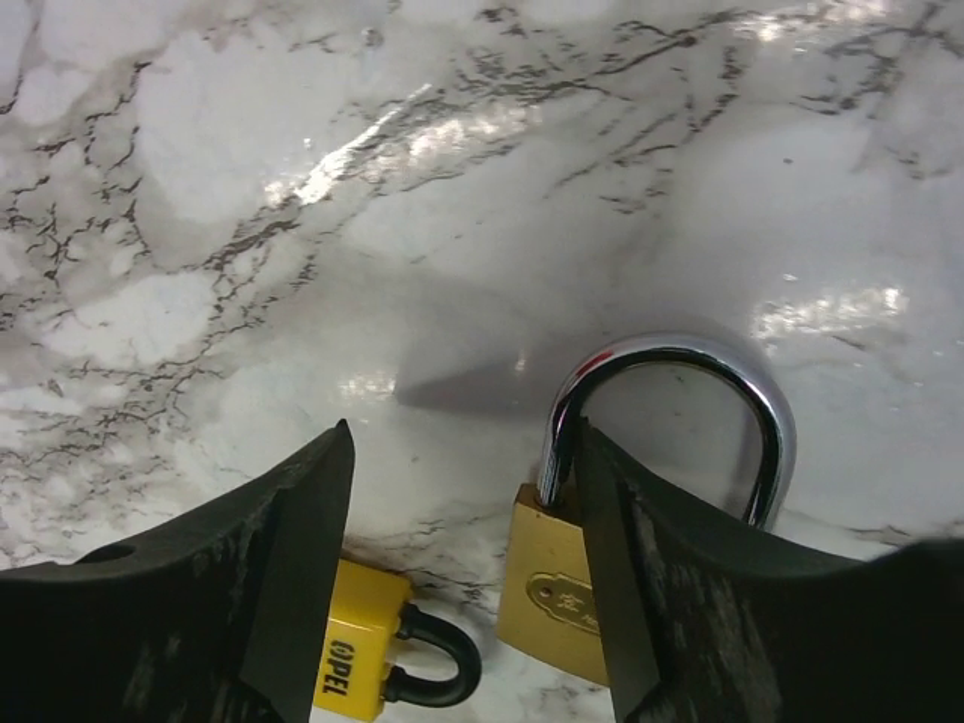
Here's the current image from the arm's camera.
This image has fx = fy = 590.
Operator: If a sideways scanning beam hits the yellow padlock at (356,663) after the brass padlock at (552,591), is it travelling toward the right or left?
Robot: Left
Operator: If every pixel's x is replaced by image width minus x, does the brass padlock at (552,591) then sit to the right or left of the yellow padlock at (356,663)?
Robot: Left
